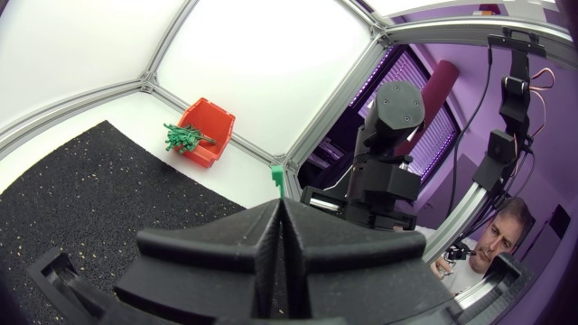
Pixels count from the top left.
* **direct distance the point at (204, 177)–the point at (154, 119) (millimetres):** 279
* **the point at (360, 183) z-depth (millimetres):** 217
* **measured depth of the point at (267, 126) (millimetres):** 845
